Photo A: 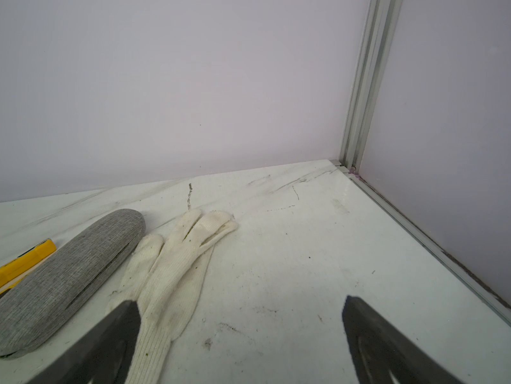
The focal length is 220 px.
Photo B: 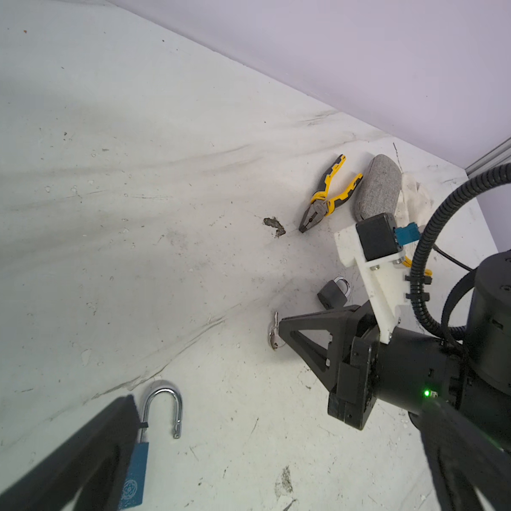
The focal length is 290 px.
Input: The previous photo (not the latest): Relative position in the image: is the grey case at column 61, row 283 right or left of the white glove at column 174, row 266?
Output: left
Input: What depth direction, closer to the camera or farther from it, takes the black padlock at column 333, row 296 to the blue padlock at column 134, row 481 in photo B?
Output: closer
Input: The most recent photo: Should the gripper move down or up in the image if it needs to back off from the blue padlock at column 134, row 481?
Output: up
